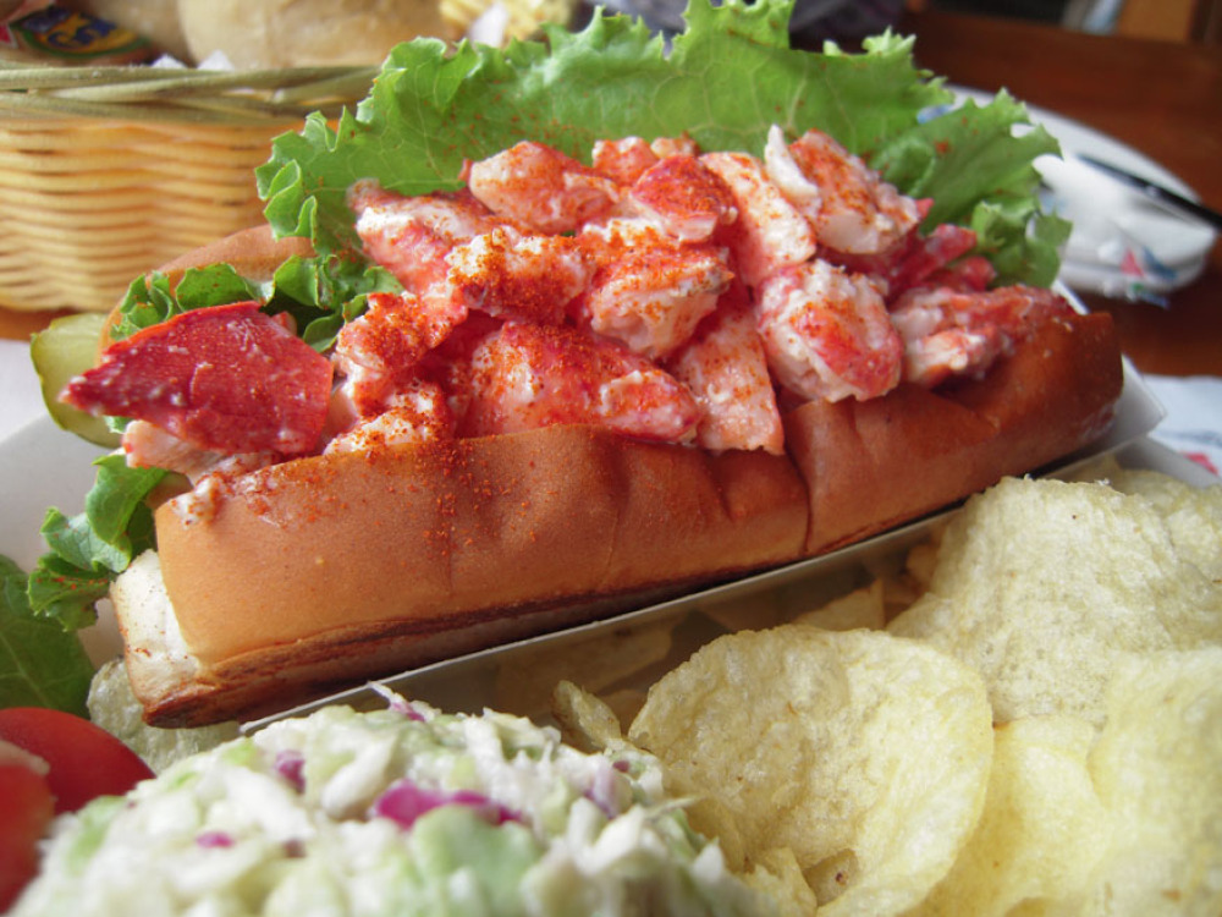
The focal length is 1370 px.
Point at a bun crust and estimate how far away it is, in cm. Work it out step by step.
Location: (551, 522)
Endpoints: (119, 618), (1116, 397)
Size in the image = sqrt((1116 - 119)^2 + (618 - 397)^2) = 1021 px
Physical size ≈ 14.0 cm
Distance = focal length * physical size / size in the image = 1370 * 14.0 / 1021 = 18.8 cm
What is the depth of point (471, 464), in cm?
18.2
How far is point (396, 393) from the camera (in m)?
0.19
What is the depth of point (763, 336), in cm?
20.4
